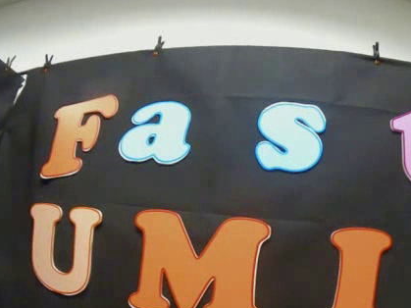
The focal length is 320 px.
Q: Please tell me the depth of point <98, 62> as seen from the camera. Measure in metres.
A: 1.278 m or so.
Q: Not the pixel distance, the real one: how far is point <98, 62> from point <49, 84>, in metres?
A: Estimated: 0.244 m.
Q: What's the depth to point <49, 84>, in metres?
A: About 1.284 m.
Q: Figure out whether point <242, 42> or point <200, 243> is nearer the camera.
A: Point <200, 243>, I think.
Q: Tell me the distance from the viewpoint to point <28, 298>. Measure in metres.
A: 0.895 m, roughly.
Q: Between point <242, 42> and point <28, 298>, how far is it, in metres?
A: Roughly 1.434 m.
